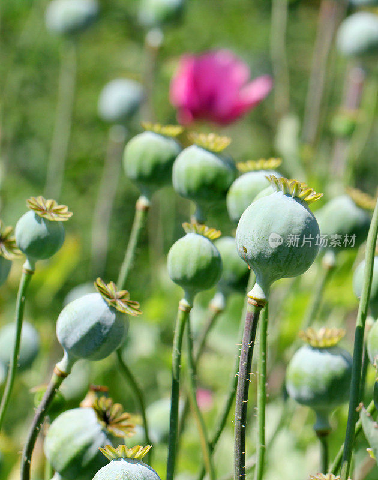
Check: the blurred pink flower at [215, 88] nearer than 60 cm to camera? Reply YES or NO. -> NO
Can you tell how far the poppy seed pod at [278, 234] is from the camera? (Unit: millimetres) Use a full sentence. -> Looking through the camera, the poppy seed pod at [278, 234] is about 426 mm away.
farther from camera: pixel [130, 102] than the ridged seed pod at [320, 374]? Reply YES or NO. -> YES
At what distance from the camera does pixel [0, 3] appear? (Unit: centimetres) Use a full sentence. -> Looking through the camera, pixel [0, 3] is about 126.4 cm away.
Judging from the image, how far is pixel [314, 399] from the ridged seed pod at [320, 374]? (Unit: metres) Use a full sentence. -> The vector from pixel [314, 399] to the ridged seed pod at [320, 374] has a length of 0.015 m.
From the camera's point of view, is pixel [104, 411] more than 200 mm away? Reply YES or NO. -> YES
